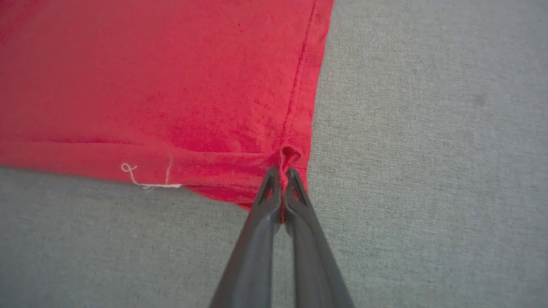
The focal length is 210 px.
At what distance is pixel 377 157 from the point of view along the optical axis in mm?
142

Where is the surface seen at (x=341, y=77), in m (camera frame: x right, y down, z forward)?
(0.051, -0.059, 0.163)

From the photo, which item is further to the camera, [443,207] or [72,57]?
[72,57]

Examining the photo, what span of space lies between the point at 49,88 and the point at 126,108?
74 mm

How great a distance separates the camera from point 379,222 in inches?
5.16

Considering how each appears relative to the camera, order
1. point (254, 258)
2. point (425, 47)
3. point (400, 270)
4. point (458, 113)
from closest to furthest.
point (254, 258) → point (400, 270) → point (458, 113) → point (425, 47)

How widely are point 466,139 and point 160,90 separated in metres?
0.22

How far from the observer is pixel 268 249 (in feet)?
0.22

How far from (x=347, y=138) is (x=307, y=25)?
10.1 cm

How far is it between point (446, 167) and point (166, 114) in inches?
7.72

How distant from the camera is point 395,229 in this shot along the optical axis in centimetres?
13.0

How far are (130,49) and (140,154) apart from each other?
97mm

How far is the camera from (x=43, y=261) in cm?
13.1

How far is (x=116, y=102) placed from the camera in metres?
0.15

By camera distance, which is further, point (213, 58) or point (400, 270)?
point (213, 58)

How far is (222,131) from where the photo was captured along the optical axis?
0.469 ft

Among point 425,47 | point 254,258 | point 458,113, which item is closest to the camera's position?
point 254,258

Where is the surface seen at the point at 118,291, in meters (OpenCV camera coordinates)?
(-0.097, 0.085, 0.126)

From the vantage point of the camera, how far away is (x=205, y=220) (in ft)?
0.44

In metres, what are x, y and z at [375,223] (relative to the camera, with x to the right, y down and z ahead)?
(0.062, 0.044, 0.131)

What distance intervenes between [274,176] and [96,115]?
145 mm

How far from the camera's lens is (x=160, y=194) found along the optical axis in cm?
13.9

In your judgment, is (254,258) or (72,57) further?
(72,57)
